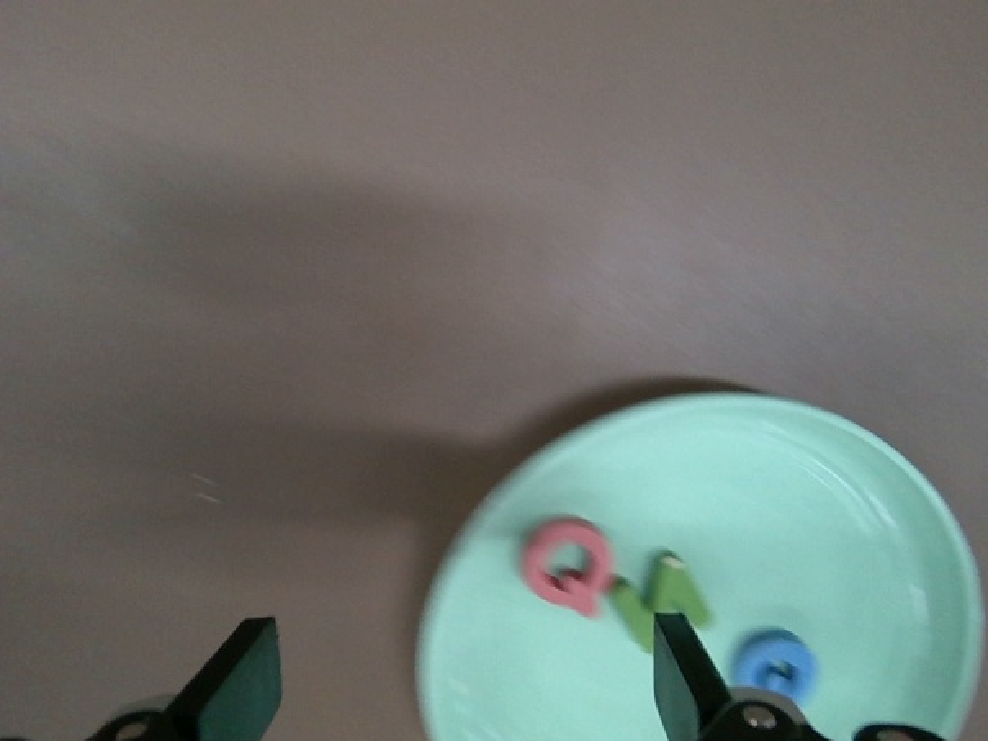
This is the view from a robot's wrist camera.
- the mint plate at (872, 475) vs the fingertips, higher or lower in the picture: Higher.
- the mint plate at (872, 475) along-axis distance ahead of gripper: 6 centimetres.
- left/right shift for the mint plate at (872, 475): 14 centimetres right.
